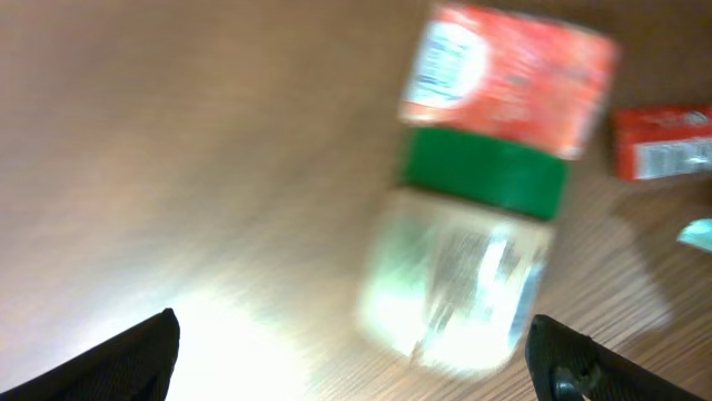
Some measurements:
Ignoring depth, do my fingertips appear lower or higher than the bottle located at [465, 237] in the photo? lower
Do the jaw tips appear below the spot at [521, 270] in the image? yes
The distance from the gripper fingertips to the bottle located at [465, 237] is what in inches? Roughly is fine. 4 in
